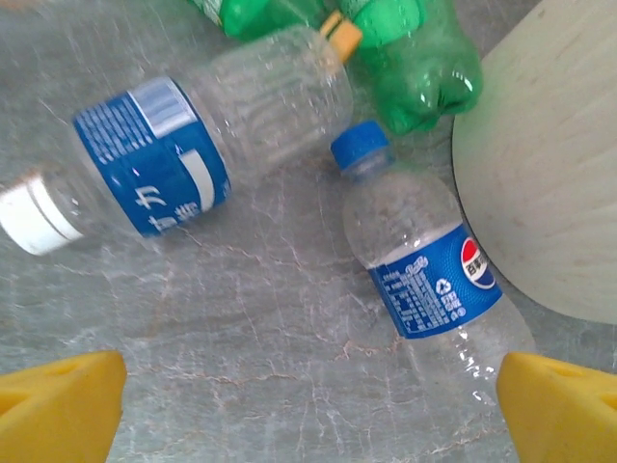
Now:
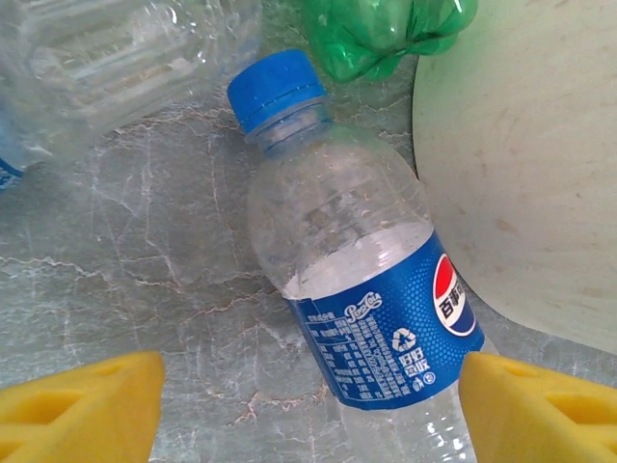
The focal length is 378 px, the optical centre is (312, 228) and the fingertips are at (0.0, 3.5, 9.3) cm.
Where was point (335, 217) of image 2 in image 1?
[397, 215]
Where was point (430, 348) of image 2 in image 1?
[461, 292]
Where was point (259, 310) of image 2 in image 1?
[349, 285]
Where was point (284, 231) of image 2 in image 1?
[366, 225]
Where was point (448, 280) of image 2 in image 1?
[472, 253]
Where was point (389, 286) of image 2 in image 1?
[432, 253]
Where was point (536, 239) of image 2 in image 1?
[538, 229]
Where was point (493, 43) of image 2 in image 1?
[497, 106]
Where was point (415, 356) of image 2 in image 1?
[451, 297]
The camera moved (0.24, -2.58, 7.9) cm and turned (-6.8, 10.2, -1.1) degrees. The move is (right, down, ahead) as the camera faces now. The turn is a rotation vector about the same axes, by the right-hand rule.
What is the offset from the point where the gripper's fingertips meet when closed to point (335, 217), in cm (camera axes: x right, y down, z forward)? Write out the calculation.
In image 1: (397, 215)
Lens distortion: small
Corrected for the turn = (397, 215) rotated by (6.8, -10.2, 1.1) degrees = (329, 171)
Parallax in y = 171 - 217 = -46 px
Pixels from centre = 171 - 228 = -57 px
Depth = (focal length * move down - pixels from centre * move ahead) / parallax = (378 * (-2.58) - (-57) * 7.9) / (-46) = (-975.24 - (-450.3)) / (-46) = -524.94 / (-46) = 11.4 cm
Right of the camera = (x - centre x) * depth / focal length = (335 - 312) * 11.4 / 378 = 0.7 cm
Down from the camera = (y - centre y) * depth / focal length = (217 - 228) * 11.4 / 378 = -0.3 cm
From the fingertips = (right, down, depth) - fingertips = (0.7, -0.3, 11.4) - (0.0, 3.5, 9.3) = (0.7, -3.8, 2.1) cm
Is that point where the fingertips would close? no
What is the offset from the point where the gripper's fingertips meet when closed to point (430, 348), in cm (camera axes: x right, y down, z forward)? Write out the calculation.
In image 1: (461, 292)
Lens distortion: small
Corrected for the turn = (461, 292) rotated by (6.8, -10.2, 1.1) degrees = (385, 246)
Parallax in y = 246 - 348 = -102 px
Pixels from centre = 246 - 228 = 18 px
Depth = (focal length * move down - pixels from centre * move ahead) / parallax = (378 * (-2.58) - 18 * 7.9) / (-102) = (-975.24 - 142.2) / (-102) = -1117.44 / (-102) = 11.0 cm
Right of the camera = (x - centre x) * depth / focal length = (430 - 312) * 11.0 / 378 = 3.4 cm
Down from the camera = (y - centre y) * depth / focal length = (348 - 228) * 11.0 / 378 = 3.5 cm
From the fingertips = (right, down, depth) - fingertips = (3.4, 3.5, 11.0) - (0.0, 3.5, 9.3) = (3.4, 0.0, 1.7) cm
Is that point where the fingertips would close? maybe
